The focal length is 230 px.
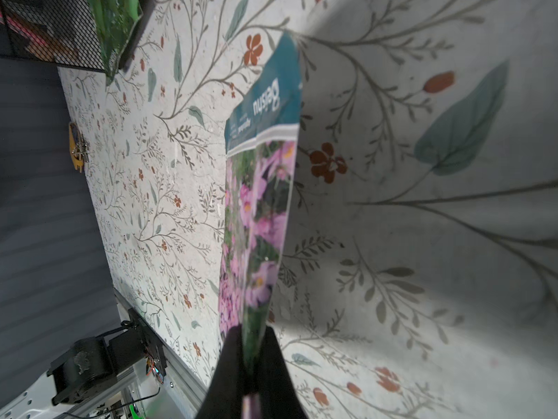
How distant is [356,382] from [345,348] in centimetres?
1.9

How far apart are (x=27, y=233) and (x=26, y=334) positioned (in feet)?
0.812

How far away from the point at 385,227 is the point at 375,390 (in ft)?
0.282

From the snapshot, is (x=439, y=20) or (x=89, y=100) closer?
(x=439, y=20)

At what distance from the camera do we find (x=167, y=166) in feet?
0.801

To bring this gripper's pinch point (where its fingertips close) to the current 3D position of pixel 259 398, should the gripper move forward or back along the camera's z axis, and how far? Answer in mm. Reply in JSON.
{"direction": "back", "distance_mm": 32}

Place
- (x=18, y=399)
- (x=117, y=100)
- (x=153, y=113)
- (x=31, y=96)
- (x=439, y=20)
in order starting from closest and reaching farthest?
(x=439, y=20), (x=153, y=113), (x=117, y=100), (x=18, y=399), (x=31, y=96)

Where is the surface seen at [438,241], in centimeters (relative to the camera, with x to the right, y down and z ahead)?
(6.1, 1.2, 9.9)

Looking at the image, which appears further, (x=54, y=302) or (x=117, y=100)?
(x=54, y=302)

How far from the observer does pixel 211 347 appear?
0.885 feet

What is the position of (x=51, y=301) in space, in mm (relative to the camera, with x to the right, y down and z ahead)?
(-629, 239, 584)

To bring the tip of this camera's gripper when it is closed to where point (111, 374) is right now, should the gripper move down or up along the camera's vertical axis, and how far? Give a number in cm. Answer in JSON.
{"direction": "down", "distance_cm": 24.3}

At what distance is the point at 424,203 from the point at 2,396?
3.161 ft

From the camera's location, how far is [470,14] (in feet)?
0.258

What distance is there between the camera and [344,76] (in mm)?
106

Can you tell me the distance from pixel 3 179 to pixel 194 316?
654 millimetres

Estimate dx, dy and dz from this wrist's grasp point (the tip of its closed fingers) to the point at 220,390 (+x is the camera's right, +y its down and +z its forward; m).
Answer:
(-0.005, -0.006, -0.037)

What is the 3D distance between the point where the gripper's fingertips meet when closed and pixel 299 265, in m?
0.060

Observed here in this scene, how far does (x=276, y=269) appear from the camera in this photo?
0.068 metres

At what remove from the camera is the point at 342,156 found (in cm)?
11.5

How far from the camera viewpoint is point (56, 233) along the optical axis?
58.9 centimetres

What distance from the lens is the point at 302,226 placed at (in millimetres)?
140

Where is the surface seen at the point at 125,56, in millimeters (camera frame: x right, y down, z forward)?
(-183, -170, 258)

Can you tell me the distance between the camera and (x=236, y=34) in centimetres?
14.0

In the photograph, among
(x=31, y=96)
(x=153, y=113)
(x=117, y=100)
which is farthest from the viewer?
(x=31, y=96)

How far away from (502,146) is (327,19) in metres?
0.080

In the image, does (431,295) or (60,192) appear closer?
(431,295)
